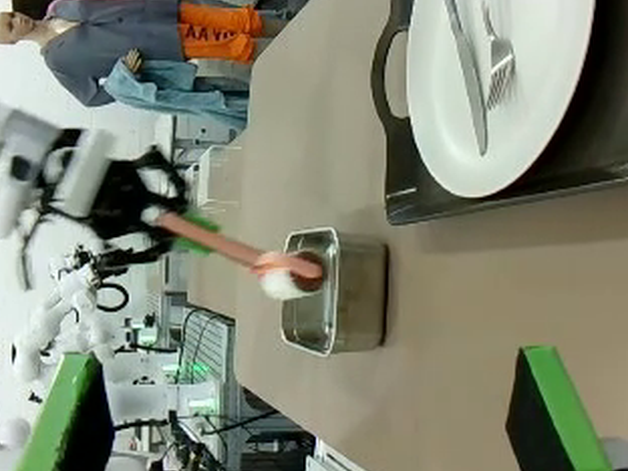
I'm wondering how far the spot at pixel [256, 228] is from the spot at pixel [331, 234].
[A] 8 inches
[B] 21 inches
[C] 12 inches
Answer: [B]
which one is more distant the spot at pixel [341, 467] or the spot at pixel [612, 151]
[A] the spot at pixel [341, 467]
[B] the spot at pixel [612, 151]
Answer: [A]
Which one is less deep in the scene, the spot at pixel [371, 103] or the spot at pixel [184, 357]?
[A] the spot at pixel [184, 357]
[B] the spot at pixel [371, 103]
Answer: [B]
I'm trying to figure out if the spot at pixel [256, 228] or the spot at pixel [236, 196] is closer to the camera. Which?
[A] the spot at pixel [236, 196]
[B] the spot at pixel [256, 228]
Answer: [B]
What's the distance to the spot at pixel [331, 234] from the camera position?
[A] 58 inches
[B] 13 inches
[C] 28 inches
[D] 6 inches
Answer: [C]
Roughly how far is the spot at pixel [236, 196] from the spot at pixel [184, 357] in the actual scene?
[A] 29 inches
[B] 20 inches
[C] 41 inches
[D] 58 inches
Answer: [C]
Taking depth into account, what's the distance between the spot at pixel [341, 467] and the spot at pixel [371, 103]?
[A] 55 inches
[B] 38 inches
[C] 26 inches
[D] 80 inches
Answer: [C]
